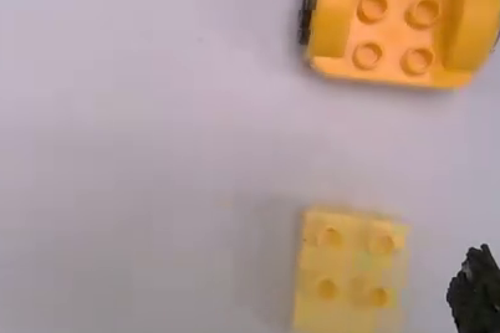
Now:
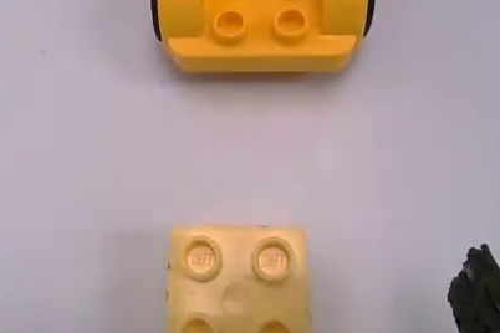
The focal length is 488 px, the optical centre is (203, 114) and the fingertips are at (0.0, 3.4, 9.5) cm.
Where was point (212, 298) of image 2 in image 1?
[337, 269]
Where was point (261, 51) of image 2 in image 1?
[391, 78]
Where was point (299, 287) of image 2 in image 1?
[399, 267]
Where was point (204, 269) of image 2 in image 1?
[333, 248]
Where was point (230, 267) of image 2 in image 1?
[351, 249]
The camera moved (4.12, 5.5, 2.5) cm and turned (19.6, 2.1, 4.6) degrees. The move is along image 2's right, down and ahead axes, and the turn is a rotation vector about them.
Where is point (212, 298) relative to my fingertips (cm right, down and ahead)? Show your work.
Match in image 1: (337, 269)
Lens distortion: small
Corrected for the turn = (337, 269) rotated by (-19.6, -2.1, -4.6) degrees = (363, 467)
Shift in y = 467 - 298 = 169 px
Pixels from centre = 467 - 114 = 353 px
Depth = (focal length * move down - pixels from centre * move ahead) / shift = (488 * 5.5 - 353 * 2.5) / 169 = (2684 - 882.5) / 169 = 1801.5 / 169 = 10.7 cm
Right of the camera = (x - centre x) * depth / focal length = (212 - 203) * 10.7 / 488 = 0.2 cm
Down from the camera = (y - centre y) * depth / focal length = (298 - 114) * 10.7 / 488 = 4.0 cm
From the fingertips = (right, down, depth) - fingertips = (0.2, 4.0, 10.7) - (0.0, 3.4, 9.5) = (0.2, 0.6, 1.2) cm
Would closing now pinch that exact spot? maybe
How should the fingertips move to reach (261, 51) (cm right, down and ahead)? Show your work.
Match in image 1: (391, 78)
Lens distortion: small
Corrected for the turn = (391, 78) rotated by (-19.6, -2.1, -4.6) degrees = (379, 233)
Shift in y = 233 - 51 = 182 px
Pixels from centre = 233 - 114 = 119 px
Depth = (focal length * move down - pixels from centre * move ahead) / shift = (488 * 5.5 - 119 * 2.5) / 182 = (2684 - 297.5) / 182 = 2386.5 / 182 = 13.1 cm
Right of the camera = (x - centre x) * depth / focal length = (261 - 203) * 13.1 / 488 = 1.6 cm
Down from the camera = (y - centre y) * depth / focal length = (51 - 114) * 13.1 / 488 = -1.7 cm
From the fingertips = (right, down, depth) - fingertips = (1.6, -1.7, 13.1) - (0.0, 3.4, 9.5) = (1.6, -5.1, 3.6) cm
Would closing now pinch that exact spot? no
